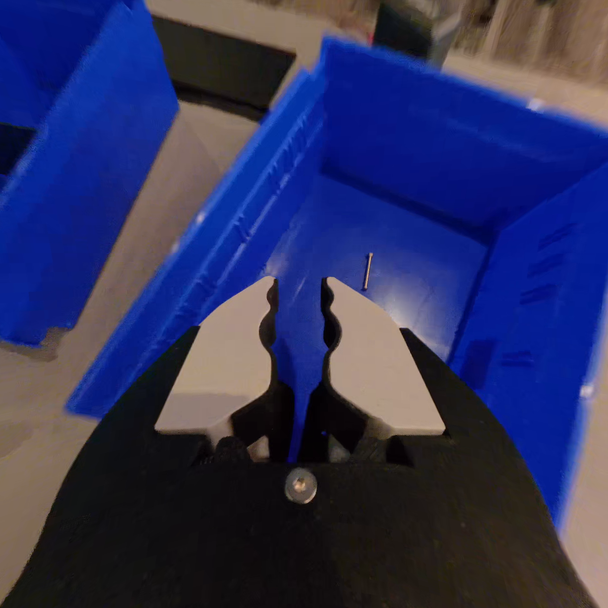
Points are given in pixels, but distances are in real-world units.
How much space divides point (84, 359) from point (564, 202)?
0.395 m

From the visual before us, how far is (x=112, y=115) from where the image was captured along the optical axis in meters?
0.215

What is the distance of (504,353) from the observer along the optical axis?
17.7 cm

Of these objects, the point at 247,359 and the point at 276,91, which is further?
the point at 276,91

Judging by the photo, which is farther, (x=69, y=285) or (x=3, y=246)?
(x=69, y=285)

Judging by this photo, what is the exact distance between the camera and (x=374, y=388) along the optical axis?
74 mm

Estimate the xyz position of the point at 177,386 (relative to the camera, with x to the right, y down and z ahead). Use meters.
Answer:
(-0.034, 0.022, 0.073)

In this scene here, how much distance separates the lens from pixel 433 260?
0.251 metres

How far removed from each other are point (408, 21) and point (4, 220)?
365mm

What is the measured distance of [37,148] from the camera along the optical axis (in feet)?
0.544

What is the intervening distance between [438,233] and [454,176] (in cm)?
5.1

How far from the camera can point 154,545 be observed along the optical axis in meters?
0.043

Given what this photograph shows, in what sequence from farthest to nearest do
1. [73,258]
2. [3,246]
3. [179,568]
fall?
[73,258] > [3,246] > [179,568]

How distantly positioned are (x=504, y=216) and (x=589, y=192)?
0.206ft

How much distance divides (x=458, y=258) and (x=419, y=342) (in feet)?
0.659

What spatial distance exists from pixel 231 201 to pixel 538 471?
21.0cm

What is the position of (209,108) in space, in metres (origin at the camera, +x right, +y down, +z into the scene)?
(-0.108, -0.224, 0.303)

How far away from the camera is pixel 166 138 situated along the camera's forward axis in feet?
0.958

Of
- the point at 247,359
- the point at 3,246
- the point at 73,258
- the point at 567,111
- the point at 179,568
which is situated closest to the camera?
the point at 179,568

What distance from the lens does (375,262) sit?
0.825 feet

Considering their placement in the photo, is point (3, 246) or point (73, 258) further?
point (73, 258)

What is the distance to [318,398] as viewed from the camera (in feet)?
0.727

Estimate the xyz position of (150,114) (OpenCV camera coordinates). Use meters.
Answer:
(-0.150, -0.184, 0.258)
